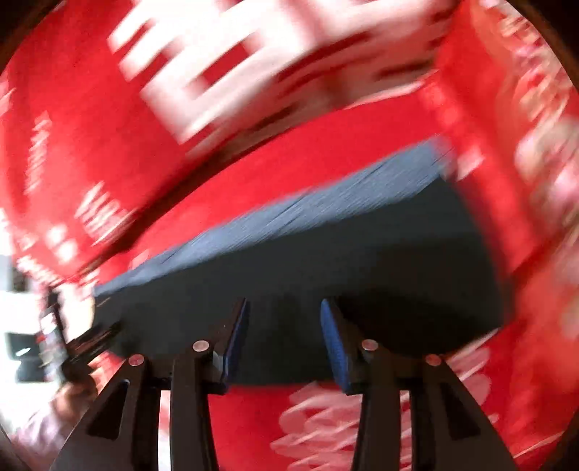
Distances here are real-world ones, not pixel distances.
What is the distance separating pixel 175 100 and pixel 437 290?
253 millimetres

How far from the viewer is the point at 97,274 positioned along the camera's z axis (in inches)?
19.53

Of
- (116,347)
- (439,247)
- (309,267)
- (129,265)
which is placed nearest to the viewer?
(439,247)

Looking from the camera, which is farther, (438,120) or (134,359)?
(438,120)

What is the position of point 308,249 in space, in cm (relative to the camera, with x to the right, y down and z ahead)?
(1.4, 0.2, 14.0)

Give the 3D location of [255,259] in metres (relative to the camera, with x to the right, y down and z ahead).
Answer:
(-0.021, 0.010, 0.159)

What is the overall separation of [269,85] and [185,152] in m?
0.122

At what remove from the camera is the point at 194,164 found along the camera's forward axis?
252 millimetres

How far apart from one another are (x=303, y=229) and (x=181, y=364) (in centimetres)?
10.9

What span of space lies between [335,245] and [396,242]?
1.44 inches

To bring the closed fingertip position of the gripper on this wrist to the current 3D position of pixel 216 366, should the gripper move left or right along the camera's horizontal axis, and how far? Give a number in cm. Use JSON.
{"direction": "left", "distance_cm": 2.6}

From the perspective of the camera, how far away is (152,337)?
20.2cm

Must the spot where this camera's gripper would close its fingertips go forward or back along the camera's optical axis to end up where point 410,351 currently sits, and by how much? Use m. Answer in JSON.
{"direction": "back", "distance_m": 0.035}

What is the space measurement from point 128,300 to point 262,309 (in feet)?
0.793

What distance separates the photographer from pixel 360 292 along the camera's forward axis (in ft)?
0.382

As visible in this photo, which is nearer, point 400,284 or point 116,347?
point 400,284

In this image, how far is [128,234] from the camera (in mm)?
363

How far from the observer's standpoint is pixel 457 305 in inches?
3.43

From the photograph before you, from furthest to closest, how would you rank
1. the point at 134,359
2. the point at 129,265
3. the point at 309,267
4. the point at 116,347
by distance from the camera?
the point at 129,265
the point at 116,347
the point at 309,267
the point at 134,359

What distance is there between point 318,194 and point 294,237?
3.4cm

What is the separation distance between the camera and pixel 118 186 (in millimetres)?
230

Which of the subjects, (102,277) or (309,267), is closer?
(309,267)

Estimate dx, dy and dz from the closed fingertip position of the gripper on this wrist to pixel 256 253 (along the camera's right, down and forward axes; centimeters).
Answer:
(-2.2, -3.2, 3.1)

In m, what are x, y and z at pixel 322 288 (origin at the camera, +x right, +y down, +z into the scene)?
(0.022, 0.024, 0.128)

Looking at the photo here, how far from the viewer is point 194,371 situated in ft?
0.205

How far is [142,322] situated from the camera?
0.726 feet

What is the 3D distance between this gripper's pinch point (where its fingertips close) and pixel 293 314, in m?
0.008
